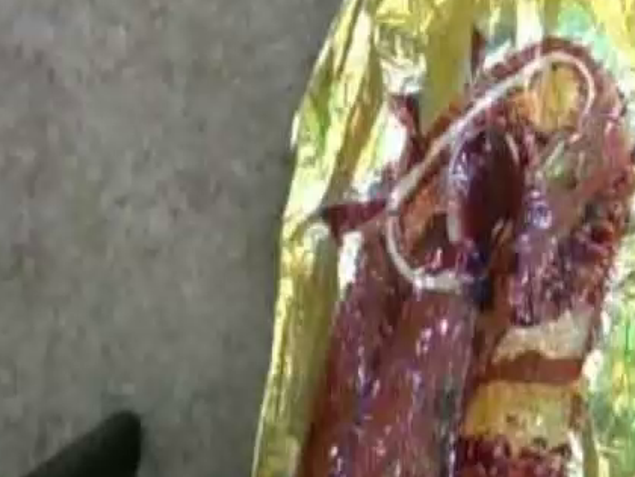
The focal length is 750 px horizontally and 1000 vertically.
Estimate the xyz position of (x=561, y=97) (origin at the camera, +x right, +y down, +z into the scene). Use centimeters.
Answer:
(4.3, -1.8, 13.0)

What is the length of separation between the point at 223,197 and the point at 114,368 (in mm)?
28

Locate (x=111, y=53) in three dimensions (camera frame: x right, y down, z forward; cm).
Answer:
(-3.5, -2.4, 13.4)

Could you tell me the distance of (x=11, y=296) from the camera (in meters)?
0.126

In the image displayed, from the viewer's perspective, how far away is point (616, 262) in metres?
0.127

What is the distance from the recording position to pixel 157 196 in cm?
13.1

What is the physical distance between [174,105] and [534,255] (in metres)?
0.065

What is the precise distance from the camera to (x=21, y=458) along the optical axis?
4.80 inches

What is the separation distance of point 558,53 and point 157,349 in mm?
79

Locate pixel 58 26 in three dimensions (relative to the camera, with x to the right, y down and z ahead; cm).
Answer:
(-4.4, -2.7, 13.4)

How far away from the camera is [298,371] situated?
0.120 metres

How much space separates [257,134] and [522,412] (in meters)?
0.058

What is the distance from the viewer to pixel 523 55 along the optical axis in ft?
0.428

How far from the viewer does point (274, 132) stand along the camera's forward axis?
0.445ft

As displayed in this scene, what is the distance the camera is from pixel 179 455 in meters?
0.125

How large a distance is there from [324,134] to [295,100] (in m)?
0.012

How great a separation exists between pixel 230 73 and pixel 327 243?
0.031 meters

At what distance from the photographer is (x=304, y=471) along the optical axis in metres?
0.117
